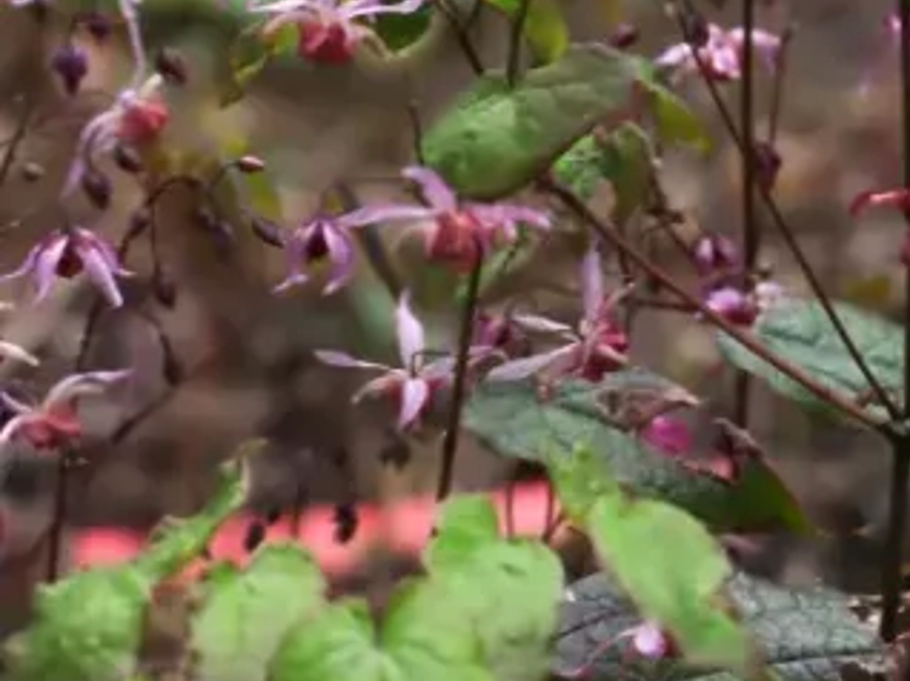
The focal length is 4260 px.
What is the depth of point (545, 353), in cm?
56.2
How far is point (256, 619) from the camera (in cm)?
48.8
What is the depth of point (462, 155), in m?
0.51
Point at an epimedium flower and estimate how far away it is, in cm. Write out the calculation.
Position in the image: (450, 221)
Edge pixels: (350, 210), (548, 227)
Apparent span = sqrt((548 - 350)**2 + (227 - 210)**2) = 199 px
True span ~ 2.5 cm
Depth = focal length * true span / apparent span = 4260 * 2.5 / 199 = 53.5 cm
